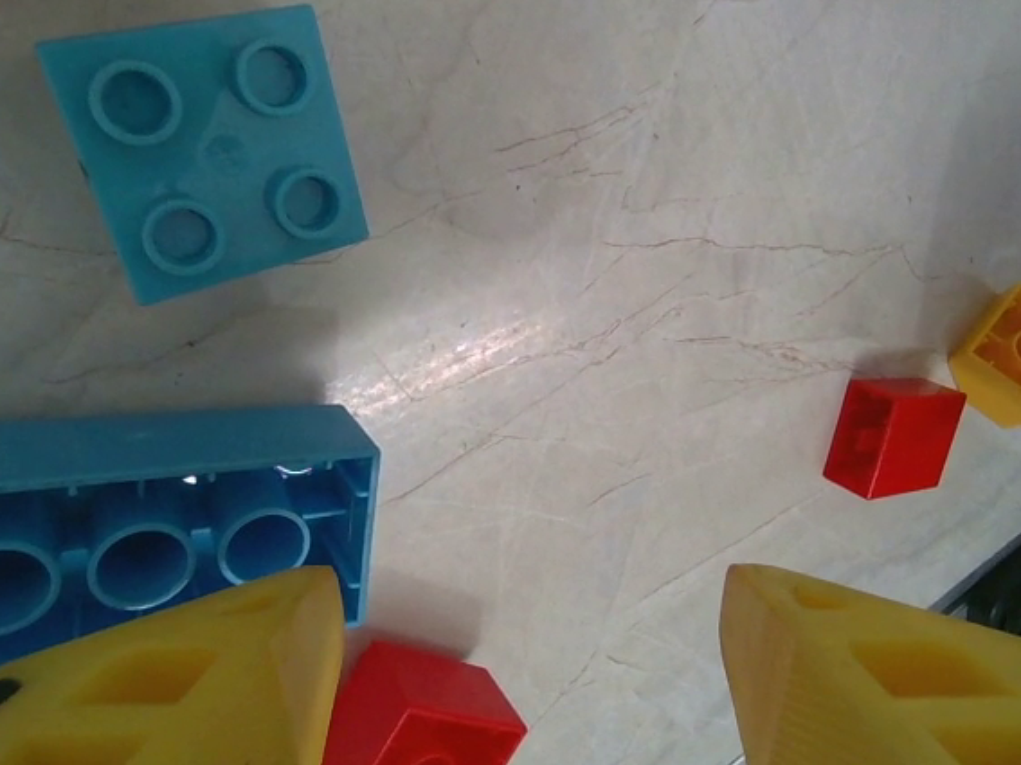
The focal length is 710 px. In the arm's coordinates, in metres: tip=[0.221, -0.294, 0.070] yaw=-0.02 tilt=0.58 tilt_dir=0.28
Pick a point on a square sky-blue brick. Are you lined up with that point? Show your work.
Square sky-blue brick: at (202, 146)
Spot straight below the gripper: (384, 457)
Error right in the picture ≈ -0.028 m
Error up in the picture ≈ 0.057 m
Picture right, in the arm's axes = (cos(yaw), sin(yaw)) = (cos(-0.02), sin(-0.02)) = (1.000, -0.020)
Picture up, in the arm's axes = (-sin(yaw), cos(yaw)) = (0.020, 1.000)
Move = error right × picture right + error up × picture up = -0.028 × (1.000, -0.020) + 0.057 × (0.020, 1.000) = (-0.027, 0.058) m
Target = tip + move = (0.221, -0.294) + (-0.027, 0.058) = (0.194, -0.236) m
Length of the move = √((-0.027)² + 0.058²) = 0.064 m
Lined up (within 0.02 m)? 0.064 ≥ 0.02, so no
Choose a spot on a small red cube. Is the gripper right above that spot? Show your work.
Small red cube: at (892, 436)
Spot straight below the gripper: (384, 457)
Error right in the picture ≈ 0.143 m
Error up in the picture ≈ -0.024 m (measured parallel to the ground, though from here the point appears above the landing spot)
Picture right, in the arm's axes = (cos(yaw), sin(yaw)) = (cos(-0.02), sin(-0.02)) = (1.000, -0.020)
Picture up, in the arm's axes = (-sin(yaw), cos(yaw)) = (0.020, 1.000)
Move = error right × picture right + error up × picture up = 0.143 × (1.000, -0.020) + (-0.024) × (0.020, 1.000) = (0.143, -0.027) m
Target = tip + move = (0.221, -0.294) + (0.143, -0.027) = (0.364, -0.321) m
Length of the move = √(0.143² + (-0.027)²) = 0.146 m
Lined up (within 0.02 m)? 0.146 ≥ 0.02, so no
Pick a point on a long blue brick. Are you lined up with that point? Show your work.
Long blue brick: at (139, 533)
Spot straight below the gripper: (384, 457)
Error right in the picture ≈ -0.042 m
Error up in the picture ≈ 0.005 m (measured parallel to the ground, though from here the point appears below the landing spot)
Picture right, in the arm's axes = (cos(yaw), sin(yaw)) = (cos(-0.02), sin(-0.02)) = (1.000, -0.020)
Picture up, in the arm's axes = (-sin(yaw), cos(yaw)) = (0.020, 1.000)
Move = error right × picture right + error up × picture up = -0.042 × (1.000, -0.020) + 0.005 × (0.020, 1.000) = (-0.042, 0.006) m
Target = tip + move = (0.221, -0.294) + (-0.042, 0.006) = (0.179, -0.288) m
Length of the move = √((-0.042)² + 0.006²) = 0.042 m
Lined up (within 0.02 m)? 0.042 ≥ 0.02, so no
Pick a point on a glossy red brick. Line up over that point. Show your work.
Glossy red brick: at (418, 713)
Spot straight below the gripper: (384, 457)
Error right in the picture ≈ -0.004 m
Error up in the picture ≈ -0.041 m
Picture right, in the arm's axes = (cos(yaw), sin(yaw)) = (cos(-0.02), sin(-0.02)) = (1.000, -0.020)
Picture up, in the arm's axes = (-sin(yaw), cos(yaw)) = (0.020, 1.000)
Move = error right × picture right + error up × picture up = -0.004 × (1.000, -0.020) + (-0.041) × (0.020, 1.000) = (-0.005, -0.041) m
Target = tip + move = (0.221, -0.294) + (-0.005, -0.041) = (0.216, -0.335) m
Length of the move = √((-0.005)² + (-0.041)²) = 0.041 m
Lined up before the move (within 0.02 m)? 0.041 ≥ 0.02, so no
